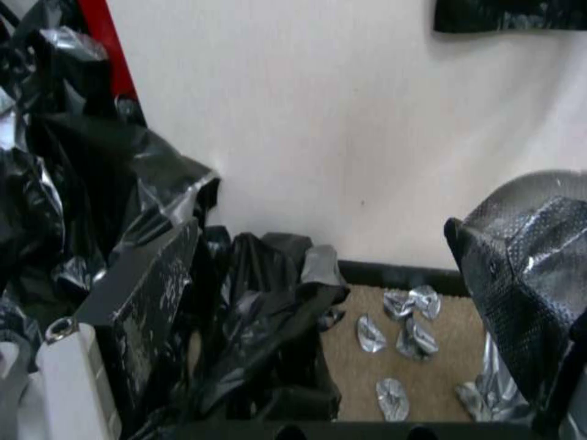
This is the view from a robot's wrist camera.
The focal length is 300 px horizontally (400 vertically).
Question: Depth-wise, which is further back, the point at (67, 263) or the point at (422, 343)? Answer in a sentence.
Answer: Ranking the point at (67, 263) and the point at (422, 343) by depth, the farther comes out as the point at (422, 343).

Question: Depth-wise, which is further back, the point at (334, 319) or the point at (279, 98)? Answer in a sentence.
Answer: Ranking the point at (334, 319) and the point at (279, 98) by depth, the farther comes out as the point at (334, 319).

Question: Depth-wise, which is further back, the point at (483, 184) or the point at (356, 62)? Answer in a sentence.
Answer: Ranking the point at (483, 184) and the point at (356, 62) by depth, the farther comes out as the point at (483, 184).

Question: Please give distance of the point at (274, 57) from the point at (279, 98). Answer in a sentence.
Answer: Measured point to point, the point at (274, 57) and the point at (279, 98) are 4.5 cm apart.

Question: Depth to the point at (274, 57), please. Answer in a sentence.
Answer: The distance from the camera to the point at (274, 57) is 40.6 cm.

Question: Length of the straight line joining the point at (422, 343) and the point at (356, 62)? Answer in a sentence.
Answer: The actual distance between the point at (422, 343) and the point at (356, 62) is close to 38.8 cm.

Question: Measure the straight-line distance from the point at (483, 184) to the point at (67, 263). Answer in a sentence.
Answer: From the point at (483, 184) to the point at (67, 263) it is 59.3 cm.

